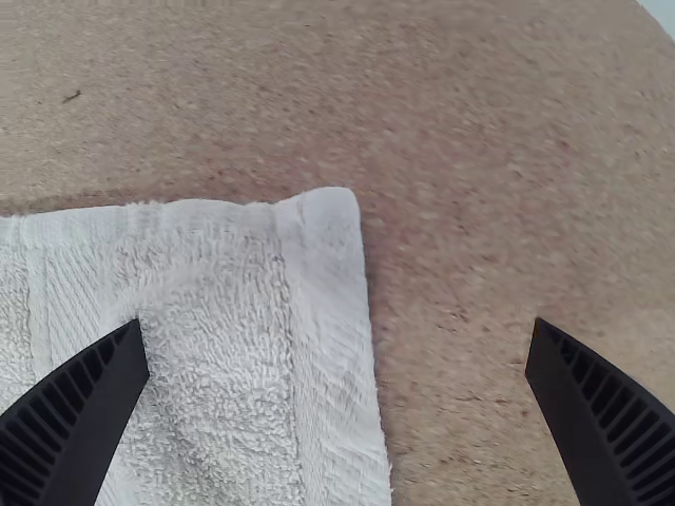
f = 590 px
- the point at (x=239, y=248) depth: 130 mm
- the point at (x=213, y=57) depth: 134 mm
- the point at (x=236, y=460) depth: 126 mm
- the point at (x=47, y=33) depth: 137 mm
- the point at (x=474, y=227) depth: 129 mm
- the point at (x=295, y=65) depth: 133 mm
